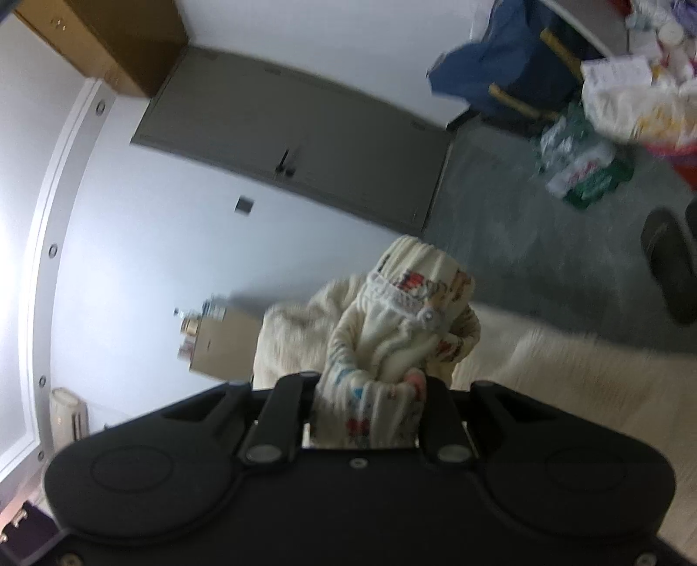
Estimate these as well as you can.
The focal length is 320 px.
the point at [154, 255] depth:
1731 millimeters
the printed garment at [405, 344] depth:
97 millimeters
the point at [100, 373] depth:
1720 millimeters
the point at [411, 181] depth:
1936 millimeters
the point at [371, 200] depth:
1911 millimeters
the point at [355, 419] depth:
80 millimeters
